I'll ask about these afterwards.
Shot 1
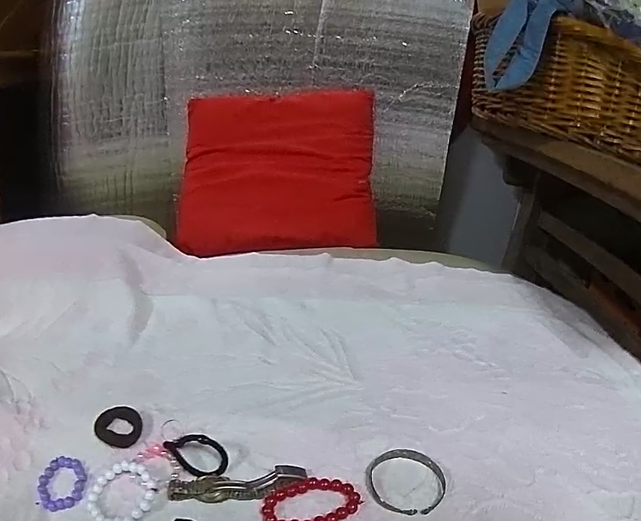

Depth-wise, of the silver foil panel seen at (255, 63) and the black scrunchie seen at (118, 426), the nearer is the black scrunchie.
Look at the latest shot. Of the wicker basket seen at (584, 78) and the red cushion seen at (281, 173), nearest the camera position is the wicker basket.
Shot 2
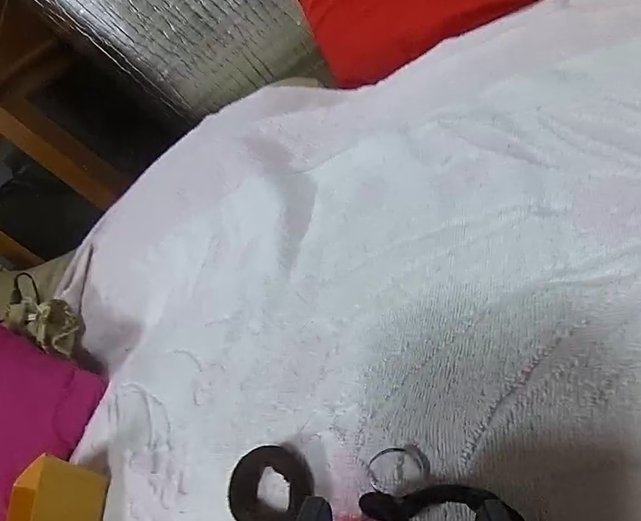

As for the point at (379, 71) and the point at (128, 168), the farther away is the point at (128, 168).
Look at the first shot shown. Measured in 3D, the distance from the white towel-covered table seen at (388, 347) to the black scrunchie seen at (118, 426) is 30.0 centimetres.
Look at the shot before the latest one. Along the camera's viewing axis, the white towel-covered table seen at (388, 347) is 50.7 centimetres out.
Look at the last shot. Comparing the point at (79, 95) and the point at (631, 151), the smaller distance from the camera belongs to the point at (631, 151).
